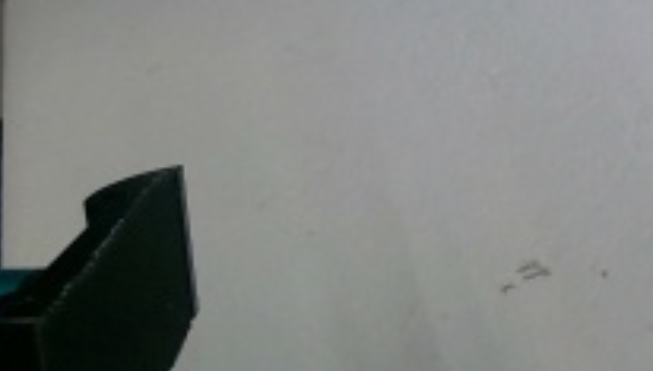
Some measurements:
Between point (543, 112) and point (191, 55), which is further from where the shot was taken?
=> Point (191, 55).
Between point (648, 20) and point (496, 261), which is further from where the shot was taken?
=> Point (648, 20).
What's the depth of point (23, 214) in this frame?
=> 24.8 centimeters.
